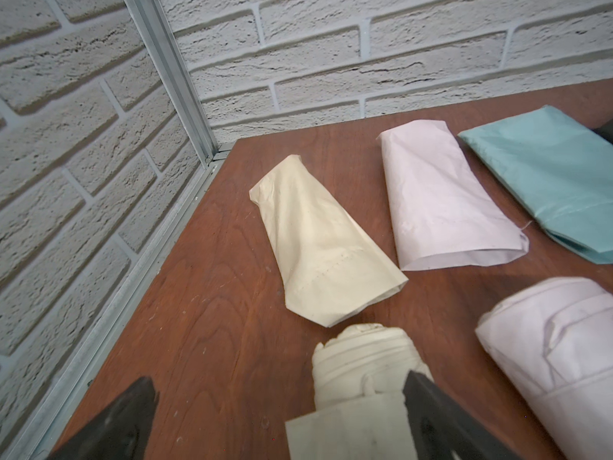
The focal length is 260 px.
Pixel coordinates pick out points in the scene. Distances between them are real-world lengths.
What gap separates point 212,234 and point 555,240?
0.31 m

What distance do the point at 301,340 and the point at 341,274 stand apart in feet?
0.18

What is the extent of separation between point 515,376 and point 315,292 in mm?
116

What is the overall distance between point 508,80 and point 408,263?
35.7cm

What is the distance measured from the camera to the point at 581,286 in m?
0.14

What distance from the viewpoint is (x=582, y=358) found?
0.403 ft

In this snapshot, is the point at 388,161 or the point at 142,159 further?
the point at 142,159

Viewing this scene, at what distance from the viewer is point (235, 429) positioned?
15.9 cm

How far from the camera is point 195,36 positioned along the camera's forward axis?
39.3 cm

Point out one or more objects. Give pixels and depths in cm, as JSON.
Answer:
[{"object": "beige umbrella", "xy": [362, 370], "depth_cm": 13.0}, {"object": "limp beige sleeve", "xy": [322, 246], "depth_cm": 20.9}]

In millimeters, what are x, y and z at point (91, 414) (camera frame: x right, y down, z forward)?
(-167, 133, 180)

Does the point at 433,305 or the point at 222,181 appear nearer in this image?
the point at 433,305

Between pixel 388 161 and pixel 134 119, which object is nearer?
pixel 388 161

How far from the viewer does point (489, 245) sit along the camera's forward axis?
7.78 inches

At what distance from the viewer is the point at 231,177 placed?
1.267 ft

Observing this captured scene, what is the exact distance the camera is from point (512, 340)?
0.462 ft

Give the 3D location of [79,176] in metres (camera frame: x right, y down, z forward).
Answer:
(-0.255, -0.056, 0.266)

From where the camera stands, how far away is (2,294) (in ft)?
0.65
